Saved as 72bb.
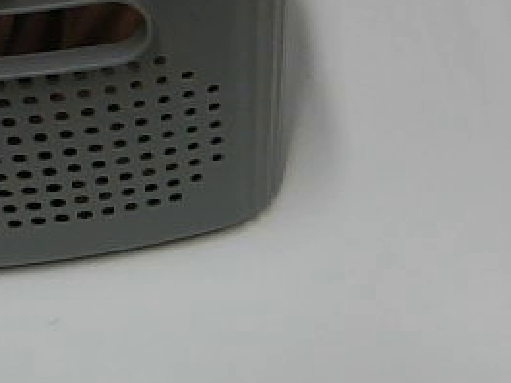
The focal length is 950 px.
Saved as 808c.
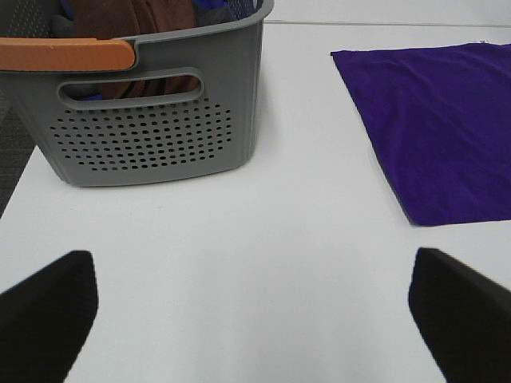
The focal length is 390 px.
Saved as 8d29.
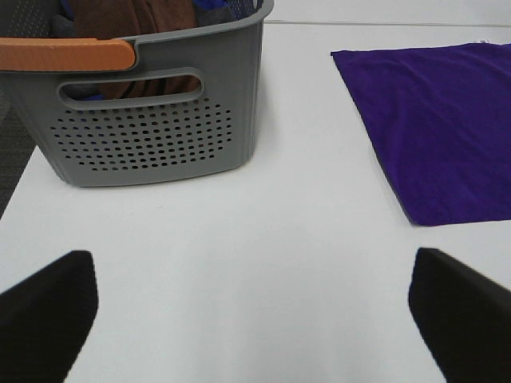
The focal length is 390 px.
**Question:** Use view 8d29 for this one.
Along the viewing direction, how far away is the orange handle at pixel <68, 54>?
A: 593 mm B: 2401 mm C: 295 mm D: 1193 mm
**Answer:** C

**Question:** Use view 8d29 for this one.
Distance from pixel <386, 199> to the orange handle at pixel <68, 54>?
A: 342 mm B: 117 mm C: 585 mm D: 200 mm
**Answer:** A

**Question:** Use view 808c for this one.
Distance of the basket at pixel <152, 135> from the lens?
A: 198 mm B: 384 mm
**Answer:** B

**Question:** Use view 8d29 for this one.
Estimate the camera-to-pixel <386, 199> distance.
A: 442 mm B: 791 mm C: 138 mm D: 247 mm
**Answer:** A

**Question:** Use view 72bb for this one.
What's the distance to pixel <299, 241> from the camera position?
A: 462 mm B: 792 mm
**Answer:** A

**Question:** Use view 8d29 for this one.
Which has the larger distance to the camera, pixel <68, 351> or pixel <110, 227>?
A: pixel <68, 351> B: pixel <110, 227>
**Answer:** B

